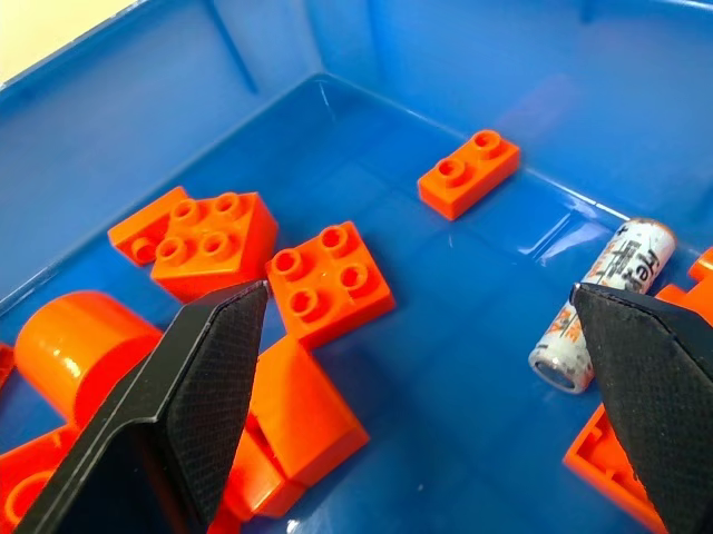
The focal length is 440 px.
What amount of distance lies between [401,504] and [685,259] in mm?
102

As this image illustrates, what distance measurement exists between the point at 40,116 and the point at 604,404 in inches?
7.60

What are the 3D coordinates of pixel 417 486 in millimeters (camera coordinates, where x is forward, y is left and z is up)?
(105, -16, -53)

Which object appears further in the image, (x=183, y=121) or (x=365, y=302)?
(x=183, y=121)

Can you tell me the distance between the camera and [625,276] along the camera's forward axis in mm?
111

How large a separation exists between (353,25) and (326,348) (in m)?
0.125

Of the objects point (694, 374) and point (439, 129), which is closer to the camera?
point (694, 374)

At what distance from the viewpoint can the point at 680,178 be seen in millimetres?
115

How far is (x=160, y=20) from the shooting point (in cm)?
16.6

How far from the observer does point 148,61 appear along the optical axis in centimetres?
16.9

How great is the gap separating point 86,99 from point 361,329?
0.435 feet

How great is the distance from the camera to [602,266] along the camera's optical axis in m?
0.116

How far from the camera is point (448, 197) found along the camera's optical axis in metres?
0.142

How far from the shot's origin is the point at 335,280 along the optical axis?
0.129 metres

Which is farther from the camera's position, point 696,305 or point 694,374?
point 696,305

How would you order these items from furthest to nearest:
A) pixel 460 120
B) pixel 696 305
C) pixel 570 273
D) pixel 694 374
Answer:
pixel 460 120, pixel 570 273, pixel 696 305, pixel 694 374

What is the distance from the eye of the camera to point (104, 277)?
0.552ft

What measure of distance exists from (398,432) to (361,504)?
1.9 centimetres

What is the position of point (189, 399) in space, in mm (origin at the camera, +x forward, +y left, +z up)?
(63, 23, -19)

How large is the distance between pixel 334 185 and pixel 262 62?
0.076m

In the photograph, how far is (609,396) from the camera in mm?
88

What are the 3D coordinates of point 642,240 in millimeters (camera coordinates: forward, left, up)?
(116, -77, 7)

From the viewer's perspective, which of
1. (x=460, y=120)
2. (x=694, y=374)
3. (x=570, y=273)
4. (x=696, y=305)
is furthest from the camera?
(x=460, y=120)
